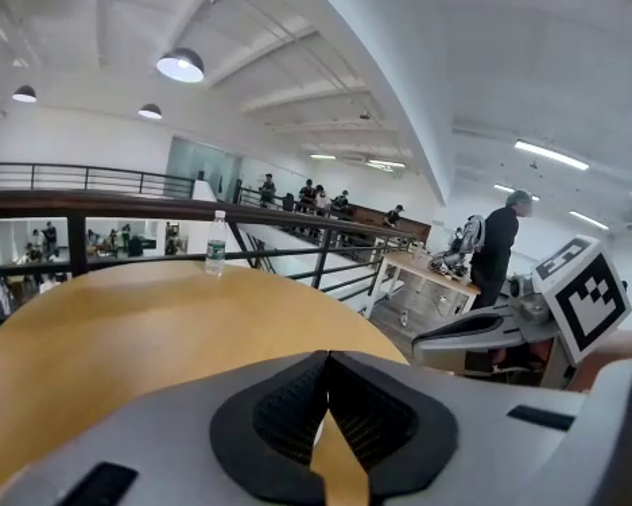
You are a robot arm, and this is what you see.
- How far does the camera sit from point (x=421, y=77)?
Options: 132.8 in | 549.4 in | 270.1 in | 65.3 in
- 65.3 in
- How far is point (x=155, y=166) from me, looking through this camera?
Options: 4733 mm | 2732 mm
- 4733 mm
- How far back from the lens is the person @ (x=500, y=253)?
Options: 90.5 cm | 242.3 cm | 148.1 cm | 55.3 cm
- 148.1 cm
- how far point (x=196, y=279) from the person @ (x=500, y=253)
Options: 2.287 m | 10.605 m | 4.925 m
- 2.287 m
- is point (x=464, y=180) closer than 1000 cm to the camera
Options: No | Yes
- Yes
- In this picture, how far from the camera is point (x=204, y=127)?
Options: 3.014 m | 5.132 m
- 5.132 m
